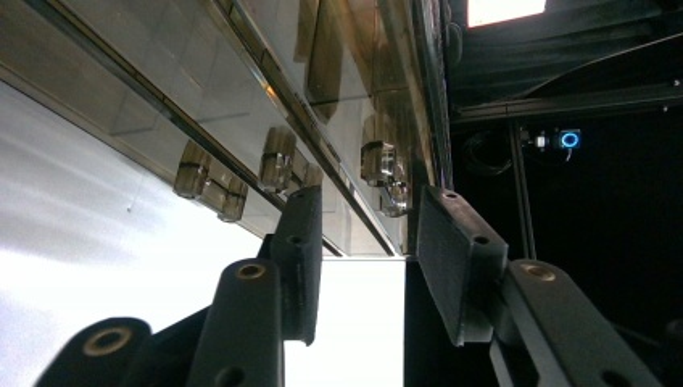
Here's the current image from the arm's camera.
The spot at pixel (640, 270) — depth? approx. 48.5 inches
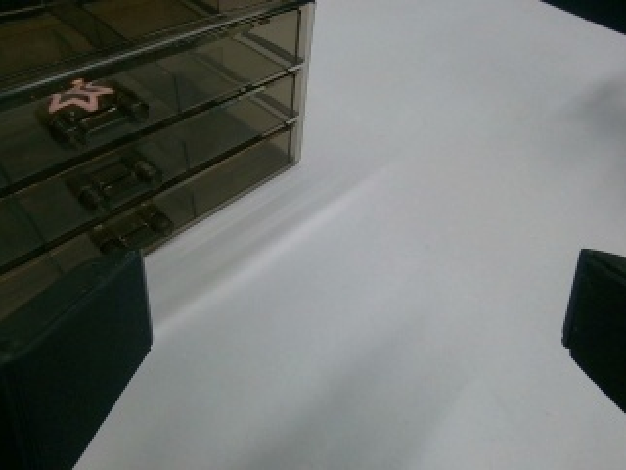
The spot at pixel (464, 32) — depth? approx. 17.6 inches
